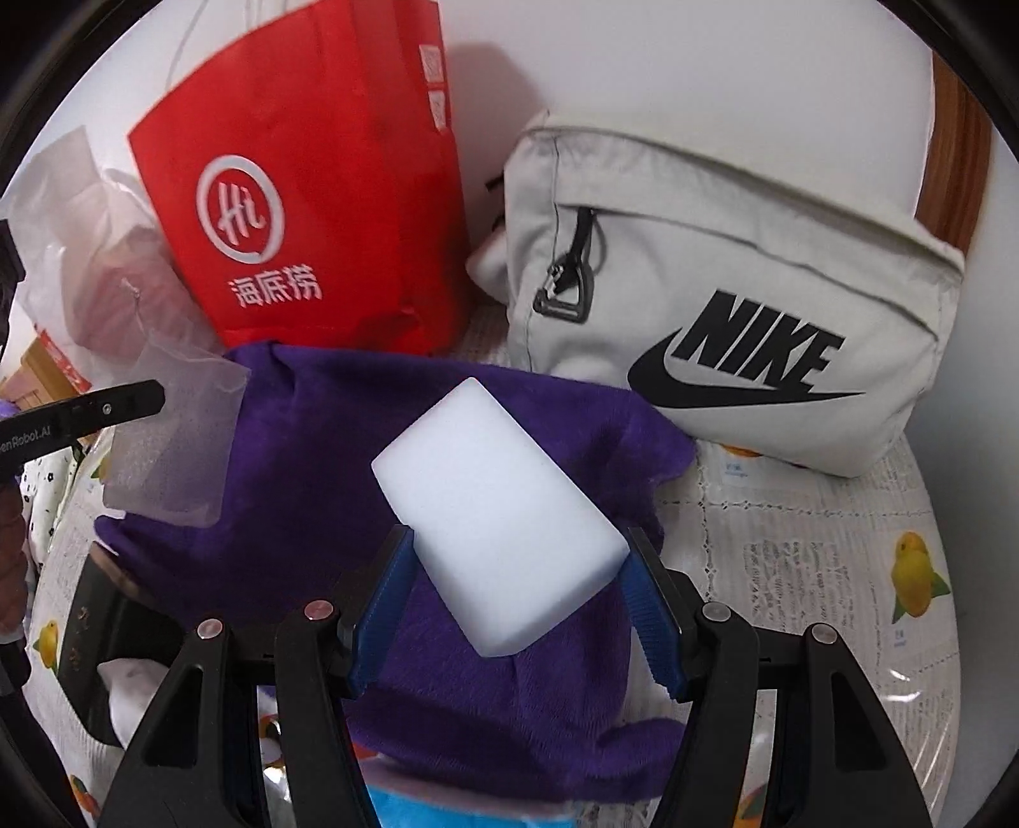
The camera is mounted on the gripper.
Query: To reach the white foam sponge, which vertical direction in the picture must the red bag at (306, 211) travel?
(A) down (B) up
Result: A
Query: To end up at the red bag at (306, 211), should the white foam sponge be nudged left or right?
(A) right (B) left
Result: B
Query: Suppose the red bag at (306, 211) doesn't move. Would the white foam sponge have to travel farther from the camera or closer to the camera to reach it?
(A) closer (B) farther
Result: B
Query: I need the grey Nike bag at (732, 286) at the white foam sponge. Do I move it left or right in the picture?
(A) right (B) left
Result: B
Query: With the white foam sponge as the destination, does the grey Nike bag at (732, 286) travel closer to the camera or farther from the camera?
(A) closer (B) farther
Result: A
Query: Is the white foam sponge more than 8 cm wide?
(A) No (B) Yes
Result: A
